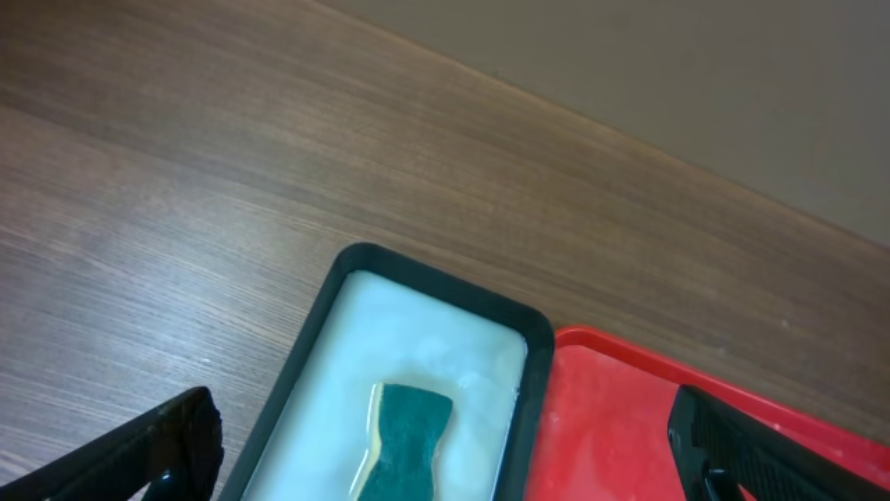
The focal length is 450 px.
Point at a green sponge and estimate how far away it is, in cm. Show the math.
Pixel: (409, 409)
Opposite edges: (371, 441), (434, 453)
Size in pixels = √((434 - 371)² + (453 - 441)²) = 64 px
Physical size ≈ 4.6 cm
Depth = focal length × physical size / size in pixels = 450 × 4.6 / 64 = 32.3 cm
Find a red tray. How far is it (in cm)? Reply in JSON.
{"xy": [604, 459], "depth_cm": 36.8}
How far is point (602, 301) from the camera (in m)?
0.44
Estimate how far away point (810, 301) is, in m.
0.50
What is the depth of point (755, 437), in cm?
7.1
